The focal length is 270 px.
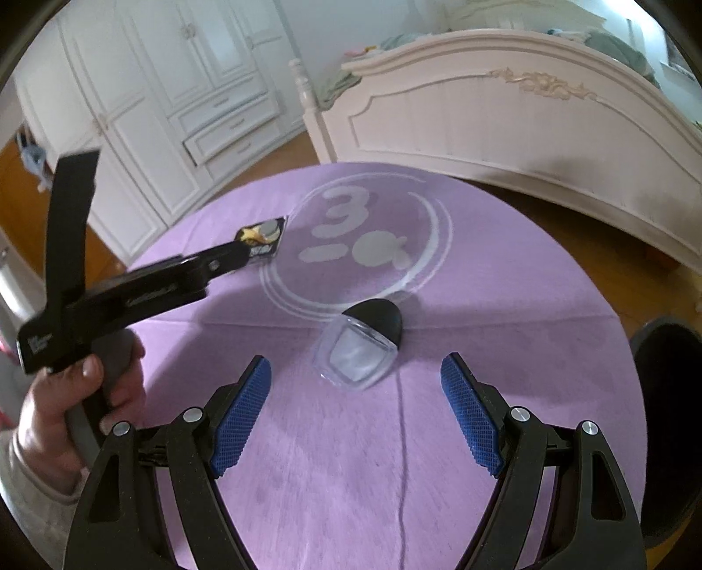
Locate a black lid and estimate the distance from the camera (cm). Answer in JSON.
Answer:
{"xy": [379, 318], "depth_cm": 14.7}

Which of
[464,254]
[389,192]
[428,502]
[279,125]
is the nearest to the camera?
[428,502]

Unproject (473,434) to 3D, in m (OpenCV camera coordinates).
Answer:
(0.040, 0.047, 0.075)

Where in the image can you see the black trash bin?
(667, 421)

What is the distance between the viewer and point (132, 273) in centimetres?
10.5

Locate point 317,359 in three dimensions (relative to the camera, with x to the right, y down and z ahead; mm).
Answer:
(-20, 38, 149)

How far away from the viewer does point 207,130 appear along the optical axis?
1.563 meters

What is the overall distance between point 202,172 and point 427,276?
7.092 feet

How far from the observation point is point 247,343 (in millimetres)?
171

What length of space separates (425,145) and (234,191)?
2.725 ft

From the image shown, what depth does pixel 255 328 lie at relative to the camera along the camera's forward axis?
0.177m

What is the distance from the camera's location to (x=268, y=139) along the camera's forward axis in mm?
2020

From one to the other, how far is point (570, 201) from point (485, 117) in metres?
0.403

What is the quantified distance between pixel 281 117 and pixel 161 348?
2473mm

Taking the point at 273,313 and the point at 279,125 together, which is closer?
the point at 273,313

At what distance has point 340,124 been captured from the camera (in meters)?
1.016

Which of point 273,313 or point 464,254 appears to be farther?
point 273,313

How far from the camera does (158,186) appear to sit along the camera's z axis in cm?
147.8

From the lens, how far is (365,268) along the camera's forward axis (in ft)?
0.586
